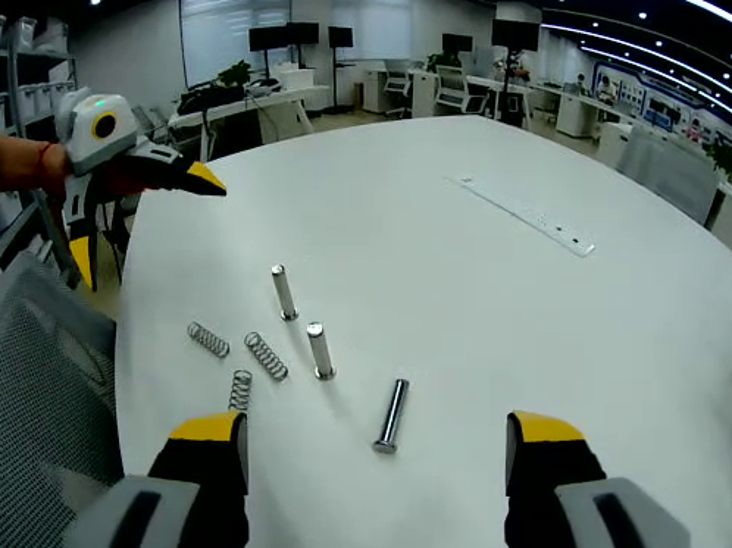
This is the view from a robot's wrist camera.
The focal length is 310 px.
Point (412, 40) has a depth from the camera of 166.7 inches.
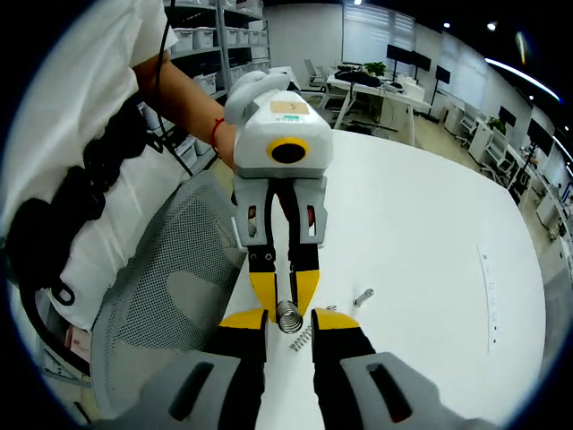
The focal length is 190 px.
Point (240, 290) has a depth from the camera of 11.7 inches.
